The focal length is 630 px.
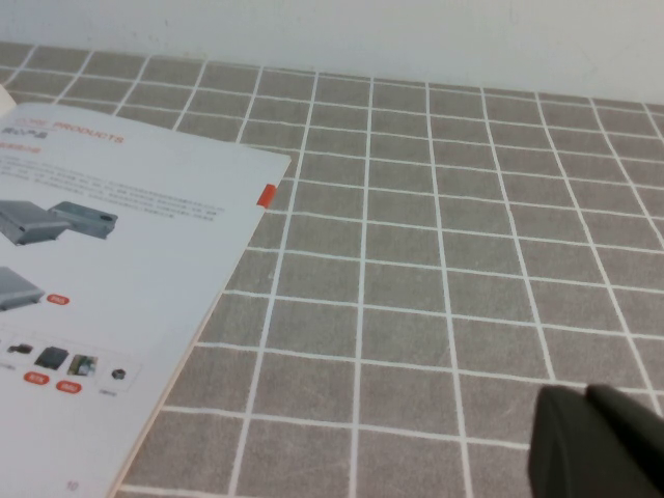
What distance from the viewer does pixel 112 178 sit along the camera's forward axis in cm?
40.9

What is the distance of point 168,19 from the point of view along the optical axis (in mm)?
537

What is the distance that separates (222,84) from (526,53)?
0.259m

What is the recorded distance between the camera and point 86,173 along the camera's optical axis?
16.12 inches

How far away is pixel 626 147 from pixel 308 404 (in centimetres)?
36.0

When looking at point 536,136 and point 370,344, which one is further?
point 536,136

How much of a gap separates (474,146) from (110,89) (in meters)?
0.289

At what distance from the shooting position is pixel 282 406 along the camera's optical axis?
0.289 metres

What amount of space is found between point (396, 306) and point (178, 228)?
13.8 centimetres

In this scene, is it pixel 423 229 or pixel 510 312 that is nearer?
pixel 510 312

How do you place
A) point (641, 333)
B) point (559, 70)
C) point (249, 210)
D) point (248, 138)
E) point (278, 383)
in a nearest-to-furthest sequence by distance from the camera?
1. point (278, 383)
2. point (641, 333)
3. point (249, 210)
4. point (248, 138)
5. point (559, 70)

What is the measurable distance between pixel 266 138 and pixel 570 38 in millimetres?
272

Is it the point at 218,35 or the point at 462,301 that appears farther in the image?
the point at 218,35

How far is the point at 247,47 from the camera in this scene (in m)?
0.549

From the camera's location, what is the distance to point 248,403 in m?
0.289

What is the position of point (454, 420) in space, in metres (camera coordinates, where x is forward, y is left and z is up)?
(0.292, -0.057, -0.073)

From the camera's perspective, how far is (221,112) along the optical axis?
1.608 feet

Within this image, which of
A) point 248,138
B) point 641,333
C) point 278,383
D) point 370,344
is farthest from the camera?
point 248,138

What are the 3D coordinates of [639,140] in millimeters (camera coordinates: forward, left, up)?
(515, -250, 99)

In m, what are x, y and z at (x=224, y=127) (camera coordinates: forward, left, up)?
(0.474, 0.080, 0.102)

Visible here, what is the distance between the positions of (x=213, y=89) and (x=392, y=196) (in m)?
0.191

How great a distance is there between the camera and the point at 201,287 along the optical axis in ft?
1.117

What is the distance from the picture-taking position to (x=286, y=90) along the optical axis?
0.528 meters
